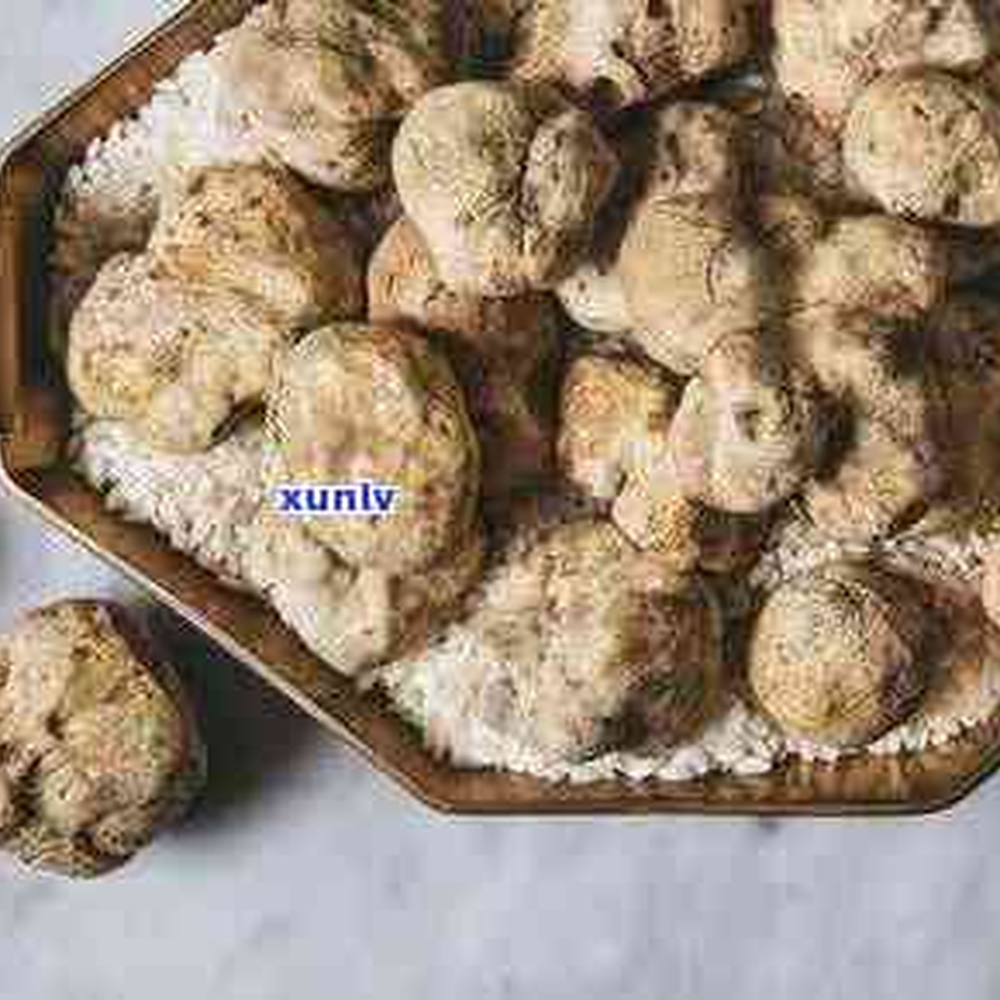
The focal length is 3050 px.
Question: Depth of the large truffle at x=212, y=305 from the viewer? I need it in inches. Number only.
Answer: 26.1

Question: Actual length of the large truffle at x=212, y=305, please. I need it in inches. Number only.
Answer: 2.7

